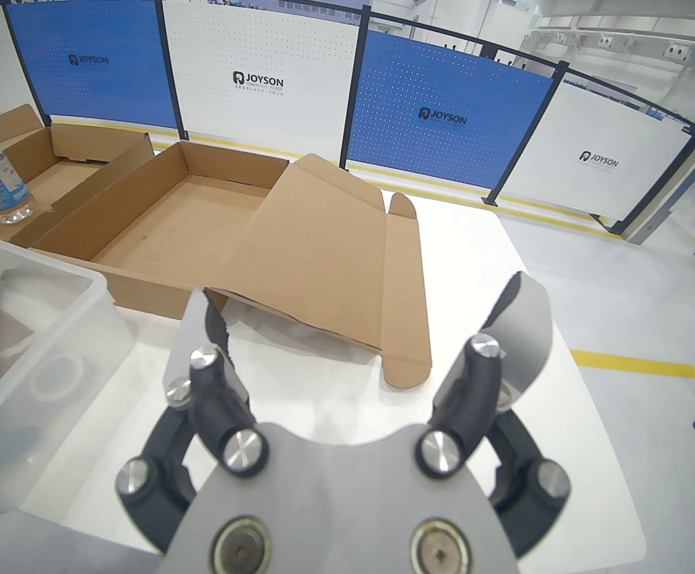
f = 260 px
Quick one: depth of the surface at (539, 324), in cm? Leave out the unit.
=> 8.1
